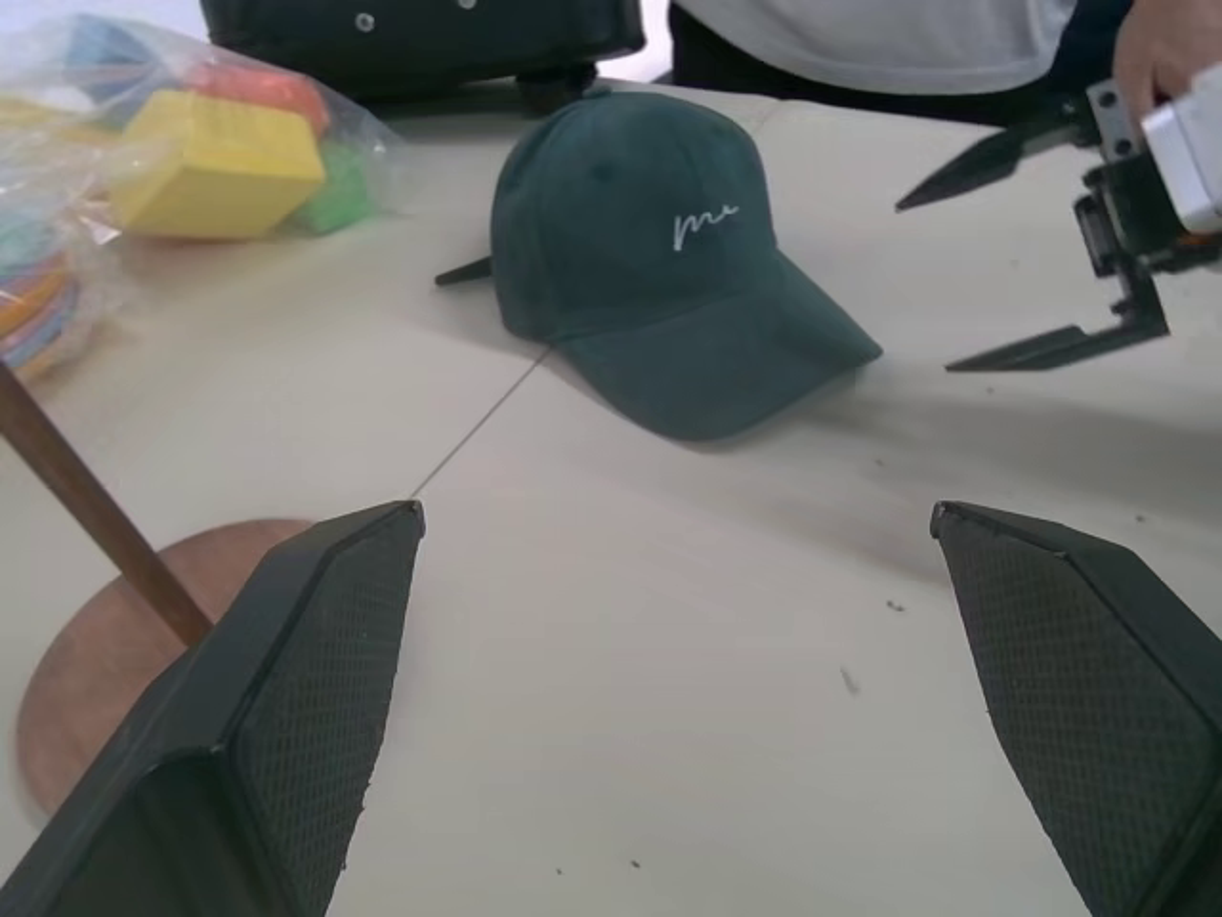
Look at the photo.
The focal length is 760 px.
From this vantage point, how far off is the cap at 638,262, in inches? Number only.
15.1
Does the cap at 638,262 measure less than 7 in from side to side?
yep
Find the distance between the brim at 707,373 and the camera. Report lengths in inches. Number only.
14.7
